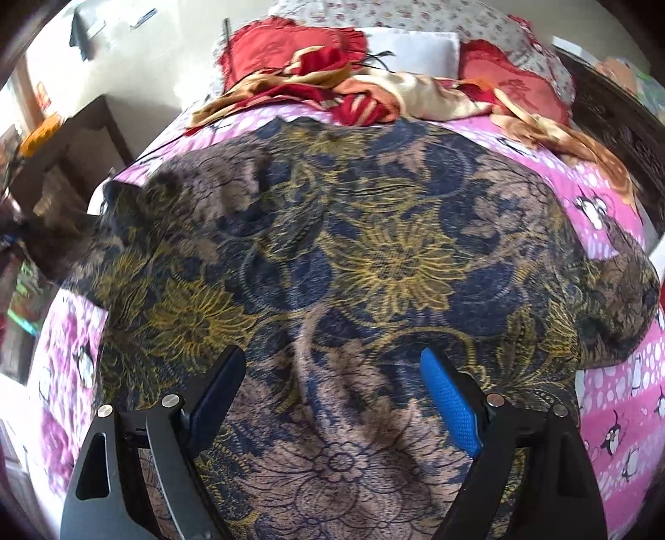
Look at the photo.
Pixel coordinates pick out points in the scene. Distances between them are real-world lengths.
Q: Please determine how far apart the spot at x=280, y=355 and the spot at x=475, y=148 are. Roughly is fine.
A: 23cm
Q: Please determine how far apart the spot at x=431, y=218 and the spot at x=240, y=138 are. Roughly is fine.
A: 21cm
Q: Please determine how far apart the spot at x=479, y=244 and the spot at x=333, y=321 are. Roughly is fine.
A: 12cm
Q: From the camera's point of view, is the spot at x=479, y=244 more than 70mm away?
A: Yep
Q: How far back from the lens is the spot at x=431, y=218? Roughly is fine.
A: 18cm
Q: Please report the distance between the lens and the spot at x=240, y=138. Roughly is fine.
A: 23cm
